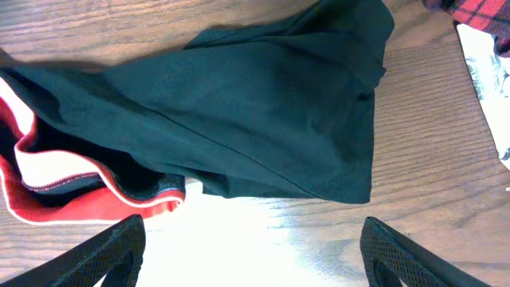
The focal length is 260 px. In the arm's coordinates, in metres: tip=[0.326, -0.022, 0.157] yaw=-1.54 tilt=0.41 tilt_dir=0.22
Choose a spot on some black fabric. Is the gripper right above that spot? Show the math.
Black fabric: at (271, 104)
Spot straight below the gripper: (266, 177)
Gap right in the image ≈ 0.004 m
Gap up in the image ≈ 0.065 m
Image right, in the arm's axes = (cos(yaw), sin(yaw)) = (cos(-1.54), sin(-1.54)) = (0.031, -1.000)
Image up, in the arm's axes = (-sin(yaw), cos(yaw)) = (1.000, 0.031)
Move = gap right · image right + gap up · image up = 0.004 · (0.031, -1.000) + 0.065 · (1.000, 0.031) = (0.065, -0.002) m
Target = tip + move = (0.326, -0.022) + (0.065, -0.002) = (0.391, -0.024) m
Distance to move = √(0.065² + (-0.002)²) = 0.065 m
Lined up (within 0.02 m)? 0.065 ≥ 0.02, so no
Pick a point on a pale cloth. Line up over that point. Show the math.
Pale cloth: at (487, 88)
Spot straight below the gripper: (266, 177)
Gap right in the image ≈ 0.199 m
Gap up in the image ≈ 0.081 m
Image right, in the arm's axes = (cos(yaw), sin(yaw)) = (cos(-1.54), sin(-1.54)) = (0.031, -1.000)
Image up, in the arm's axes = (-sin(yaw), cos(yaw)) = (1.000, 0.031)
Move = gap right · image right + gap up · image up = 0.199 · (0.031, -1.000) + 0.081 · (1.000, 0.031) = (0.087, -0.196) m
Target = tip + move = (0.326, -0.022) + (0.087, -0.196) = (0.413, -0.218) m
Distance to move = √(0.087² + (-0.196)²) = 0.214 m
Lined up before moving (within 0.02 m)? 0.214 ≥ 0.02, so no
